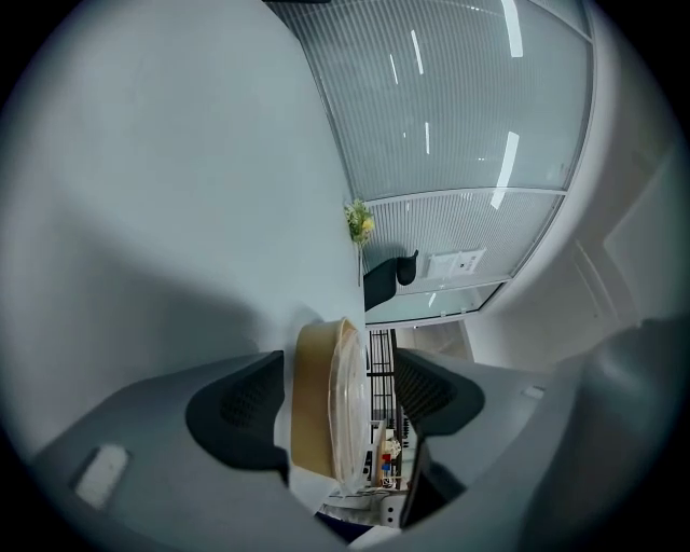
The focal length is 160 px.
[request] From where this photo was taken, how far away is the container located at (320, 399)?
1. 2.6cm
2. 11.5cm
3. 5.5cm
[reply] 2
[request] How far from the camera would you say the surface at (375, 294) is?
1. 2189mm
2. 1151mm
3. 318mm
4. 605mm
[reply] 2
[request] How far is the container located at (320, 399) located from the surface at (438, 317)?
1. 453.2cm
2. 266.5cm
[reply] 2
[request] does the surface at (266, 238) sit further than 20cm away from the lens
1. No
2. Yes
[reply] 1
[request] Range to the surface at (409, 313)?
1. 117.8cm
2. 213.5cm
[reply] 2
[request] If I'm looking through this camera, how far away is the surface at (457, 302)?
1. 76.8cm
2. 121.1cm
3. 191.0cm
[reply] 3
